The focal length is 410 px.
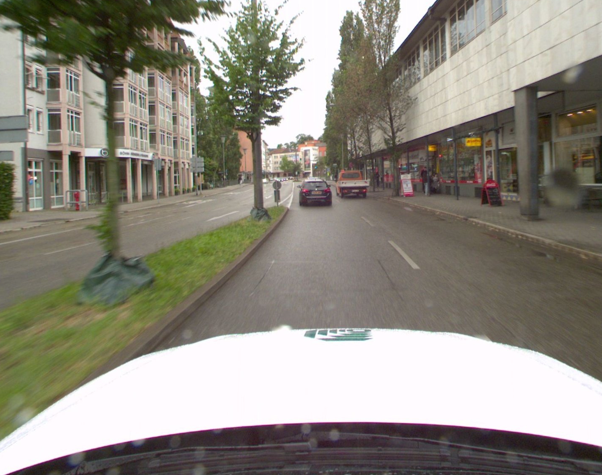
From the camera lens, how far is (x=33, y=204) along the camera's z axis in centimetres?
2764

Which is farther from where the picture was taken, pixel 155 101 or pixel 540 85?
pixel 155 101

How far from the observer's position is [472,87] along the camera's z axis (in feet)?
56.0

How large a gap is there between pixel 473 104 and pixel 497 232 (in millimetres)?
9087

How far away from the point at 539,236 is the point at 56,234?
15.0m

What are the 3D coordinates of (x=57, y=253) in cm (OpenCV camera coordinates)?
(-561, 30, 1016)

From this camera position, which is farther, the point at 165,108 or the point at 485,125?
the point at 165,108

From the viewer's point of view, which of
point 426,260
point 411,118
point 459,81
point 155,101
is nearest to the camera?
point 426,260

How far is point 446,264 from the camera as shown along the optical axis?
7.08 meters

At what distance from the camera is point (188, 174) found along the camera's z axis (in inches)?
2404

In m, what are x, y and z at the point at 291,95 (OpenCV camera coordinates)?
(-0.29, -4.62, 13.07)

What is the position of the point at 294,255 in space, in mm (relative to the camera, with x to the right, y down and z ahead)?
(-99, 325, 8169)

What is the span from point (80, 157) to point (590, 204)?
31.4 metres

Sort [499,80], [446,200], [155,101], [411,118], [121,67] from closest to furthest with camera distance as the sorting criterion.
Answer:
1. [121,67]
2. [499,80]
3. [446,200]
4. [411,118]
5. [155,101]

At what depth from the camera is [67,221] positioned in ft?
67.7

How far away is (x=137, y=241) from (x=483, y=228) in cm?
952

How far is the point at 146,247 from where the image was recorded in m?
9.86

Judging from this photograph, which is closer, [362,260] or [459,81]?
[362,260]

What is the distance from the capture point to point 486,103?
16.0 m

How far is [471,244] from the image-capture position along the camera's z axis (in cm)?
882

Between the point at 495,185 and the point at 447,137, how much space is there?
394 inches

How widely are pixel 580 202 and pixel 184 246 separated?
11777 mm

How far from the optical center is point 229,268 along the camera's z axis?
6778 millimetres
